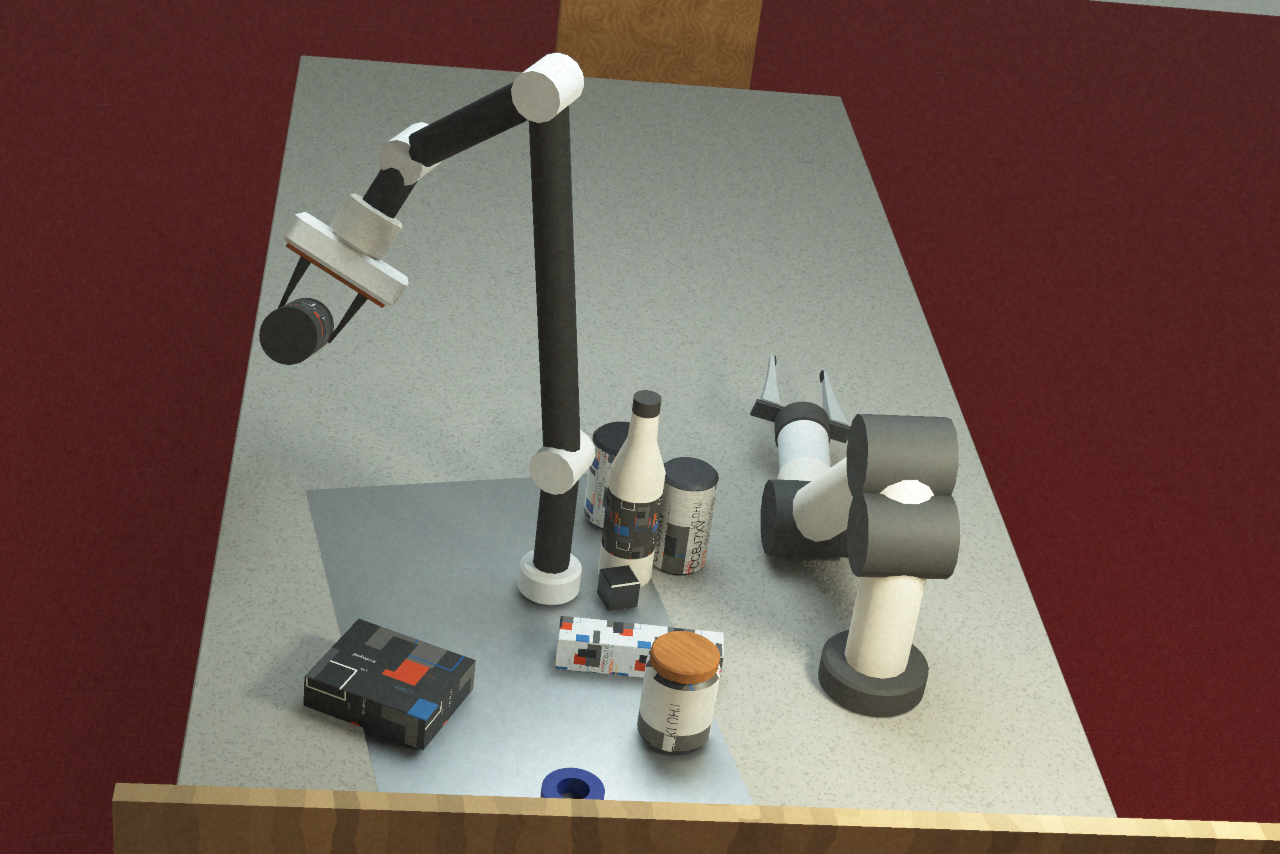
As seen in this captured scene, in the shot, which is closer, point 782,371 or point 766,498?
point 766,498

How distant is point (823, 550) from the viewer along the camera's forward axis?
2371 mm

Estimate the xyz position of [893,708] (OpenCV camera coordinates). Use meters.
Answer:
(0.264, 0.293, 2.174)

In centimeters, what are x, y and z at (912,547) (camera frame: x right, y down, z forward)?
(27.2, 12.0, 208.4)

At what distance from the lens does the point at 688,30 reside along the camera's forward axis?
171.39 inches

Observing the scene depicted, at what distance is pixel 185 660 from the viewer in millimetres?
3385

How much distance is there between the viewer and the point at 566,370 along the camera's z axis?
84.52 inches

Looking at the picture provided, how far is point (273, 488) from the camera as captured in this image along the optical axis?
7.917ft

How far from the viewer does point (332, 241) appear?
7.333ft

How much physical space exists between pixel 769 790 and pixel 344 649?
450 mm

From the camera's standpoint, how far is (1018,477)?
4.15 meters

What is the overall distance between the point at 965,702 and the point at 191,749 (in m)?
0.80

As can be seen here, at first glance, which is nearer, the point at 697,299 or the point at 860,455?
the point at 860,455

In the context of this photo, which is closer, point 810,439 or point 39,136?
point 810,439

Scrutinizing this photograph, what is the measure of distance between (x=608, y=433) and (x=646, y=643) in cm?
30.5

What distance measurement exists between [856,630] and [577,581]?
1.038ft

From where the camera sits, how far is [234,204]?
15.677ft

